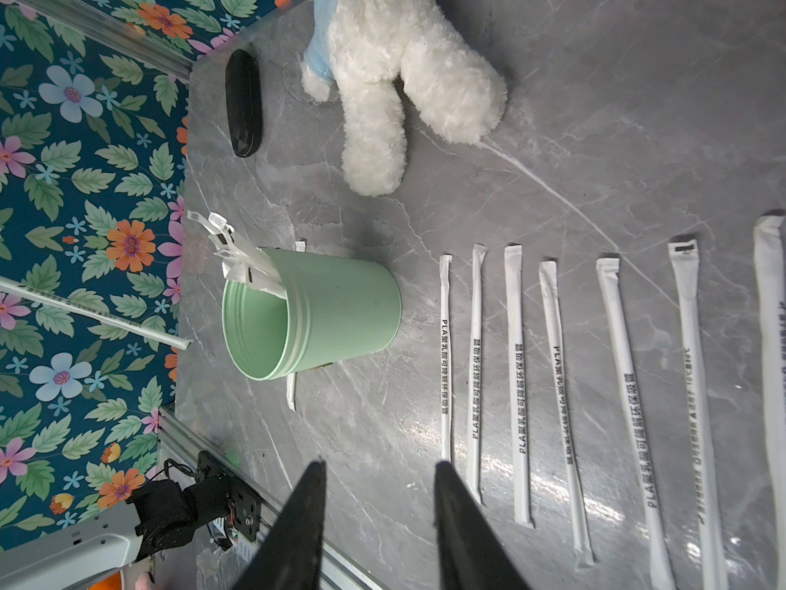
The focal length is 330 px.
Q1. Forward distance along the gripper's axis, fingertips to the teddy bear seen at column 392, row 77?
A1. 31.4 cm

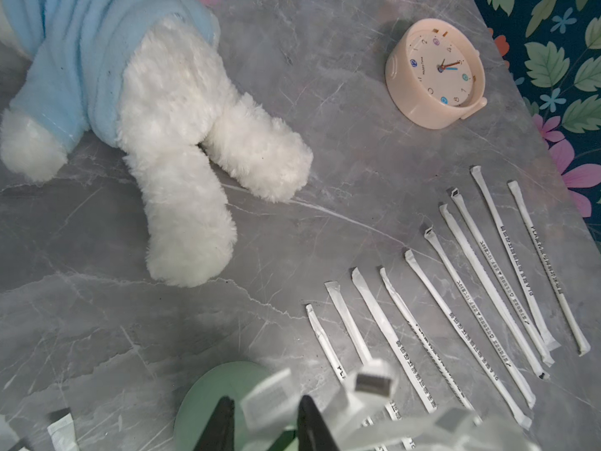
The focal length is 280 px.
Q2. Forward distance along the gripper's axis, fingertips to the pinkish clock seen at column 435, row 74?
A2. 35.3 cm

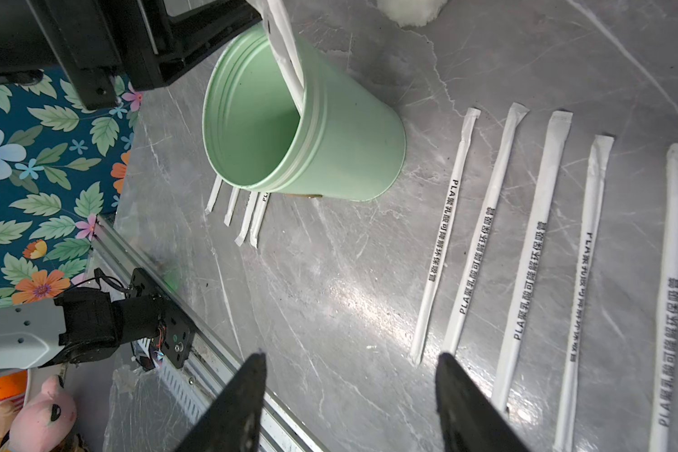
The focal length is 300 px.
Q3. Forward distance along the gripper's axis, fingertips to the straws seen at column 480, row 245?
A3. 15.6 cm

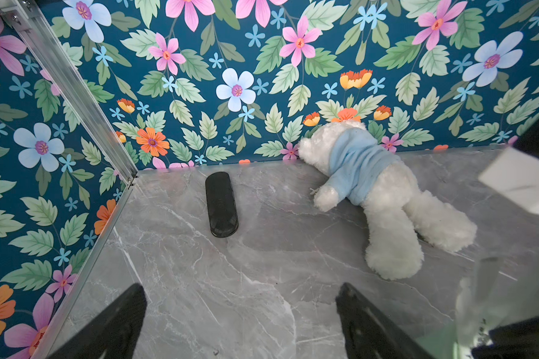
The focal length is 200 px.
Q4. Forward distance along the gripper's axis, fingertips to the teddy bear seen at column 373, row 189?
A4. 24.0 cm

